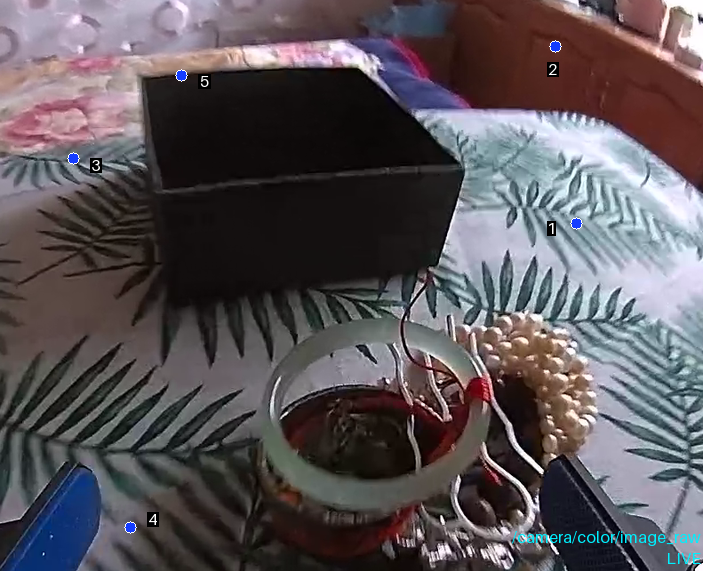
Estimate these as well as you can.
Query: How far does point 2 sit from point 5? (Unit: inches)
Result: about 60.0 inches
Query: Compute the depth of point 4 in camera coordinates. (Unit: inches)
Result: about 5.8 inches
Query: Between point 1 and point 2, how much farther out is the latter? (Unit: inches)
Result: about 45.2 inches
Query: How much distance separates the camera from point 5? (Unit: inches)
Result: about 10.7 inches
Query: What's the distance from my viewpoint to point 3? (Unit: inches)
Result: about 12.0 inches
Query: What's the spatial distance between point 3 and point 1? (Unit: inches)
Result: about 12.5 inches
